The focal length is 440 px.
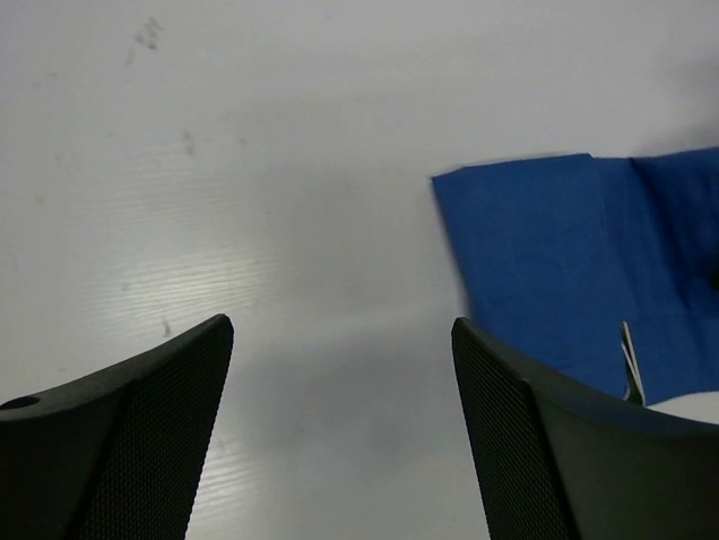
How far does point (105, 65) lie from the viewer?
31.5 cm

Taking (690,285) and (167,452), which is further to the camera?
(690,285)

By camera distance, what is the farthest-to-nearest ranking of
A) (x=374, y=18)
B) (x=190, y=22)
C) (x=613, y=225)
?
(x=613, y=225)
(x=374, y=18)
(x=190, y=22)

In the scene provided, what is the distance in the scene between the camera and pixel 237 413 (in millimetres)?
307

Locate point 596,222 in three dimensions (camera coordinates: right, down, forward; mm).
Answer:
(189, -38, 352)

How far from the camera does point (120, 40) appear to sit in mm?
319

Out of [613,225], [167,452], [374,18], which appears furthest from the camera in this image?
[613,225]

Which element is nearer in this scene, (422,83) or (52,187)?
(52,187)

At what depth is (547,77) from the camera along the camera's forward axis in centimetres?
39.1

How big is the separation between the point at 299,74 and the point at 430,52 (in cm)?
11.3

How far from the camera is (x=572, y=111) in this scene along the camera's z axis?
0.392m

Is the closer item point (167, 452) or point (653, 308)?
point (167, 452)

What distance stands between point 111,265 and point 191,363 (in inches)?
9.00

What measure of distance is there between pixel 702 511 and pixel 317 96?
1.135 feet

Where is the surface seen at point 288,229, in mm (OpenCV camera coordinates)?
(-52, -30, 328)

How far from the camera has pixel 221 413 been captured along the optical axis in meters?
0.305

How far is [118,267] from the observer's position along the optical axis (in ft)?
0.989

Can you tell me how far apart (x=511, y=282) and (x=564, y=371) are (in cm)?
7.9

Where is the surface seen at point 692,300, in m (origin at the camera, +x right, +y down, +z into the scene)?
(0.295, 0.027, 0.388)

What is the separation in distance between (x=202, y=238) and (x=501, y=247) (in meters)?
0.221

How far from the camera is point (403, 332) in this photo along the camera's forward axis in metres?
0.337

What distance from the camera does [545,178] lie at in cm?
34.5

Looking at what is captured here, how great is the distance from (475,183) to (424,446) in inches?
8.02
